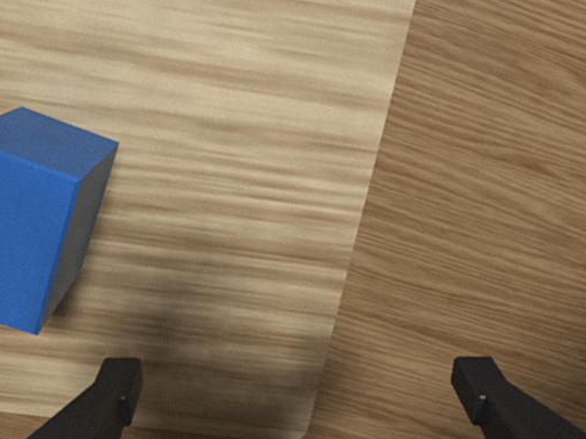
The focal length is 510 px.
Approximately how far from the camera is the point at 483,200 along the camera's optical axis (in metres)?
0.294

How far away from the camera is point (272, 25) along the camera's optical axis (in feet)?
0.815

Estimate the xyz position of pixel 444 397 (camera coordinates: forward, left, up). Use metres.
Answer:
(0.343, -0.099, -0.117)

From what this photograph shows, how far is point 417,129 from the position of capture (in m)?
0.276

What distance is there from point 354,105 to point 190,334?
0.542 feet

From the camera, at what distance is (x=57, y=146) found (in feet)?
0.717

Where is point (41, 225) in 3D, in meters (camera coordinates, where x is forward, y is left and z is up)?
(0.201, 0.103, -0.002)

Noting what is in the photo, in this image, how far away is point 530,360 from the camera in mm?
338

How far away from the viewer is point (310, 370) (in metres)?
0.324

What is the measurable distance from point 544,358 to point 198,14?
29.3 centimetres

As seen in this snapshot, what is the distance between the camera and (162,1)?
0.786 feet

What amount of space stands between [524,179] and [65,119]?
0.249 metres

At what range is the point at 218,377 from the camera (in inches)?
12.62

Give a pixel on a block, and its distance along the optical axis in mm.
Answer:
(15,217), 199 mm
